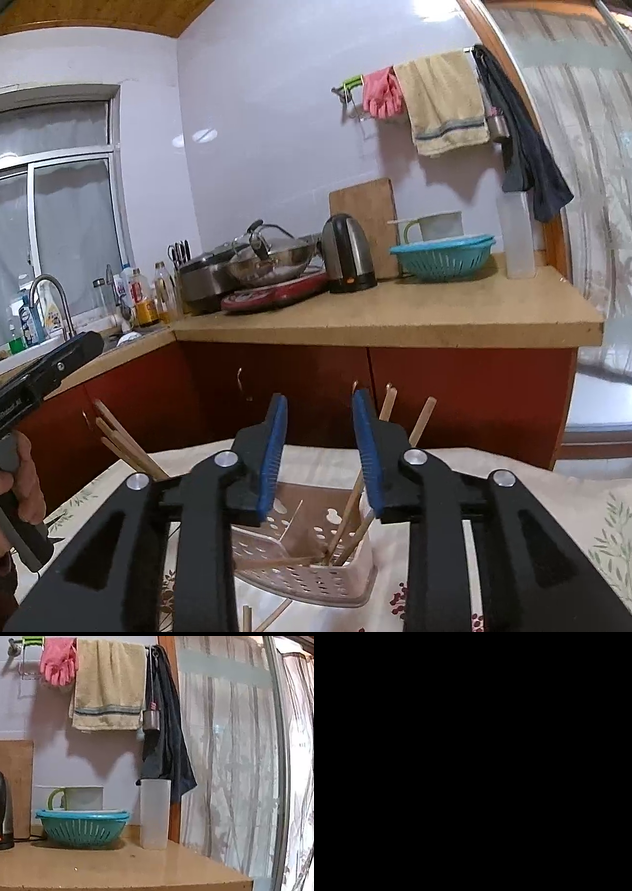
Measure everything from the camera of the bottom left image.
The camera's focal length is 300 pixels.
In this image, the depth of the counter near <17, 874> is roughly 1.6 ft.
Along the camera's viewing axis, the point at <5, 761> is 3.1 ft out.
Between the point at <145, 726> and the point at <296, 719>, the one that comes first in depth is the point at <145, 726>.
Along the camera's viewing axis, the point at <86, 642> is 3.3 ft out.
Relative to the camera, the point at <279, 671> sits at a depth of 5.2 ft.
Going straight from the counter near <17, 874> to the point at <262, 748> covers 4.7 ft.
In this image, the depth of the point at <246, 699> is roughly 5.3 ft.
